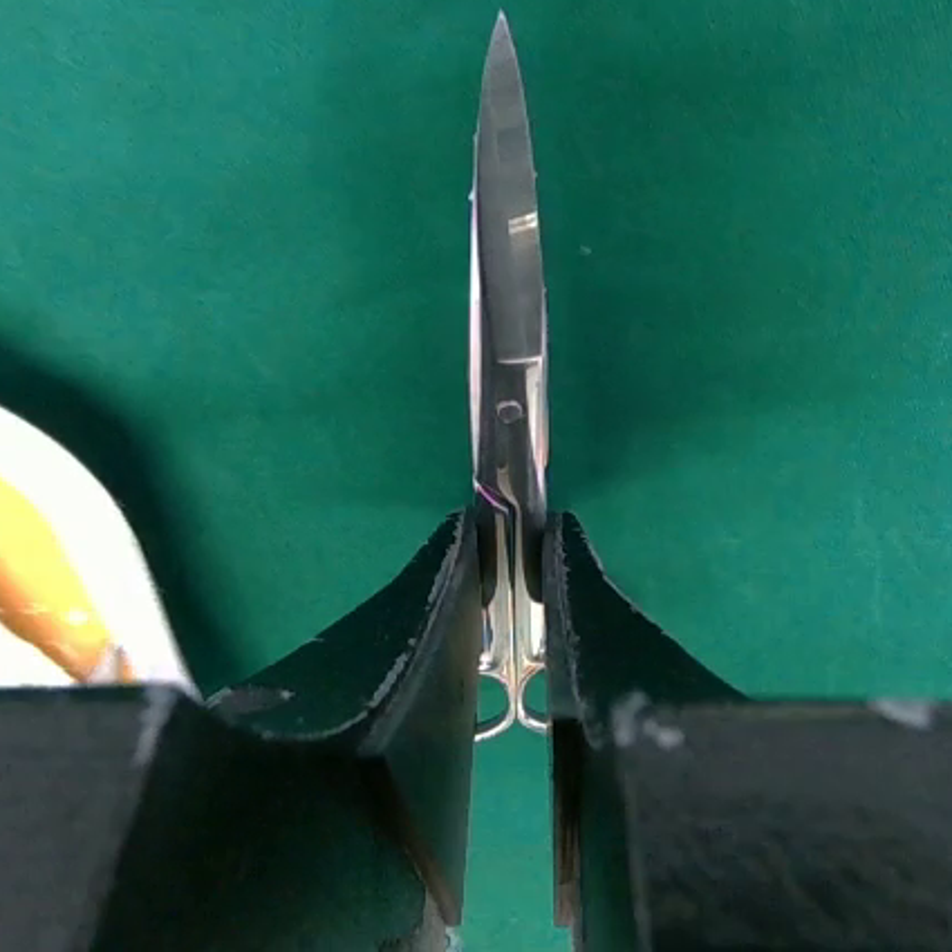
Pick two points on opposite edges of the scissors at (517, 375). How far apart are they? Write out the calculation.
Real size ≈ 1.1 cm
Endpoints: (471, 376), (545, 375)
Size in pixels = sqrt((545 - 471)^2 + (376 - 375)^2) = 74 px
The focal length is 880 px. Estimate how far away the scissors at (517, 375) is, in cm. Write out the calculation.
Depth = focal length * real size / size in pixels = 880 * 1.1 / 74 = 13.1 cm
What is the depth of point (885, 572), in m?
0.175
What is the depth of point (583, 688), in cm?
7.5
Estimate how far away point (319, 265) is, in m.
0.126
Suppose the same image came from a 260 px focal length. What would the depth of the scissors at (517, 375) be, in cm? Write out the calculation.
Depth = focal length * real size / size in pixels = 260 * 1.1 / 74 = 3.9 cm
